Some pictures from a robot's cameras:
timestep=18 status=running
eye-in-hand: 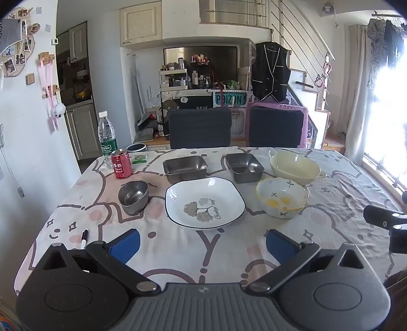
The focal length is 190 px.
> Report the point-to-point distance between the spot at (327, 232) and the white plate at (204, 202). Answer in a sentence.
The straight-line distance between the spot at (327, 232) and the white plate at (204, 202) is 0.33 m.
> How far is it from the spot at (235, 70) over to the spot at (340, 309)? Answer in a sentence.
Going straight from the spot at (235, 70) to the spot at (340, 309) covers 2.80 m.
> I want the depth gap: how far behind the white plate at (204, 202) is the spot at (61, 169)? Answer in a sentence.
The depth of the spot at (61, 169) minus the depth of the white plate at (204, 202) comes out to 0.59 m.
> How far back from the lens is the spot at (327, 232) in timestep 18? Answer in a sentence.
The camera sees the spot at (327, 232) in timestep 18 at a depth of 0.39 m.
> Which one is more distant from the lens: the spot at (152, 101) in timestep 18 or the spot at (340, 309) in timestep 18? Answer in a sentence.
Out of the spot at (152, 101) in timestep 18 and the spot at (340, 309) in timestep 18, the one further from the camera is the spot at (152, 101) in timestep 18.
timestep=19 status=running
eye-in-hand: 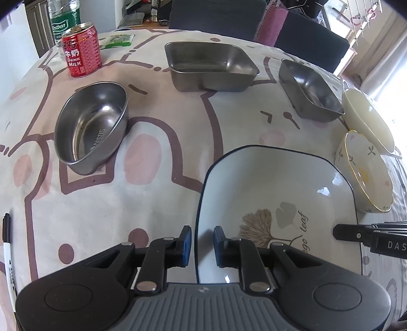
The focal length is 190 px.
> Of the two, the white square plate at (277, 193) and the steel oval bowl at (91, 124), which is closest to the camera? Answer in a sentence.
Comparing the white square plate at (277, 193) and the steel oval bowl at (91, 124), the smaller distance from the camera belongs to the white square plate.
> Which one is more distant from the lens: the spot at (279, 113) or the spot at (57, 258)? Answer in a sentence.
Checking the spot at (279, 113) against the spot at (57, 258), the farther from the camera turns out to be the spot at (279, 113).
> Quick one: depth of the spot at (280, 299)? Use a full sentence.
The distance from the camera to the spot at (280, 299) comes out to 0.05 m.
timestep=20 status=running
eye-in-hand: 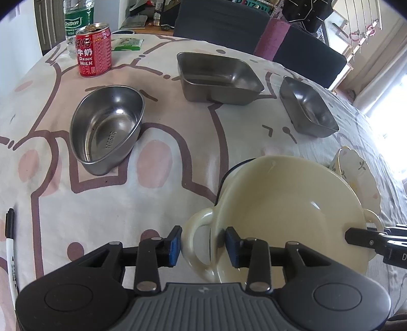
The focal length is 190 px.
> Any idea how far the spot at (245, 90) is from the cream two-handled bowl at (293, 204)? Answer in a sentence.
From the spot at (245, 90) to the cream two-handled bowl at (293, 204) it is 0.19 m.
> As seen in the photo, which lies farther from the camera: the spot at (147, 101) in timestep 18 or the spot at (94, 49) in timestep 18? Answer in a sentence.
Checking the spot at (147, 101) in timestep 18 against the spot at (94, 49) in timestep 18, the farther from the camera turns out to be the spot at (147, 101) in timestep 18.
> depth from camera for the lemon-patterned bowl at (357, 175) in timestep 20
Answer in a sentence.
The lemon-patterned bowl at (357, 175) in timestep 20 has a depth from the camera of 0.31 m.
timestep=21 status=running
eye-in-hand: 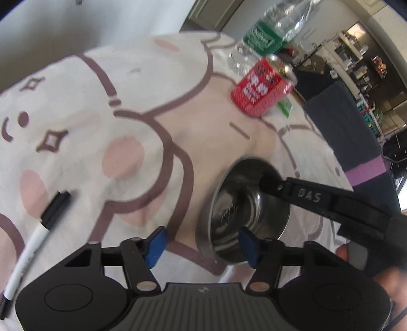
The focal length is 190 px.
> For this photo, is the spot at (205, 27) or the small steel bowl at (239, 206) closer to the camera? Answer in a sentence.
Comparing the spot at (205, 27) with the small steel bowl at (239, 206), the nearer to the camera is the small steel bowl at (239, 206).
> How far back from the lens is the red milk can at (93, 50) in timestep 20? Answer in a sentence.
From where the picture was taken, the red milk can at (93, 50) in timestep 20 is about 0.24 m away.
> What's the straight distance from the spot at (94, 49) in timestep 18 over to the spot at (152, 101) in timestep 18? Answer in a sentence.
From the spot at (94, 49) in timestep 18 to the spot at (152, 101) in timestep 18 it is 1.16 m.
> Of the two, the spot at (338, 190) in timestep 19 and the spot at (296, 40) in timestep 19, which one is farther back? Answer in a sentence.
Comparing the spot at (296, 40) in timestep 19 and the spot at (338, 190) in timestep 19, the more distant object is the spot at (296, 40) in timestep 19.
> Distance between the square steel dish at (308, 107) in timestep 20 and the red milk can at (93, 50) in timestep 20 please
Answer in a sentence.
The red milk can at (93, 50) in timestep 20 lies at a distance from the square steel dish at (308, 107) in timestep 20 of about 0.46 m.
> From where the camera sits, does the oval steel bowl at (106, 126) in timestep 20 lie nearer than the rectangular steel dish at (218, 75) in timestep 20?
yep
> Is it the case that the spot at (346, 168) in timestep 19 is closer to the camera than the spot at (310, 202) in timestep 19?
nope
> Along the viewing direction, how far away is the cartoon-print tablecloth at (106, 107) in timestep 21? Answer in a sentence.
The depth of the cartoon-print tablecloth at (106, 107) in timestep 21 is 0.19 m.
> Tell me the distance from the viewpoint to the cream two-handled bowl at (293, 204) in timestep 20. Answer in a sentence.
The camera sees the cream two-handled bowl at (293, 204) in timestep 20 at a depth of 0.19 m.
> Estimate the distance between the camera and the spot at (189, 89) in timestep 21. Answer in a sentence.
The camera depth at the spot at (189, 89) in timestep 21 is 0.26 m.
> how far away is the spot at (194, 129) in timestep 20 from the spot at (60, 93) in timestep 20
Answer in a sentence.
The straight-line distance between the spot at (60, 93) in timestep 20 and the spot at (194, 129) in timestep 20 is 0.25 m.
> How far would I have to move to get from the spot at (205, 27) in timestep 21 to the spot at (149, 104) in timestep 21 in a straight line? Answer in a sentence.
The spot at (205, 27) in timestep 21 and the spot at (149, 104) in timestep 21 are 2.30 m apart.
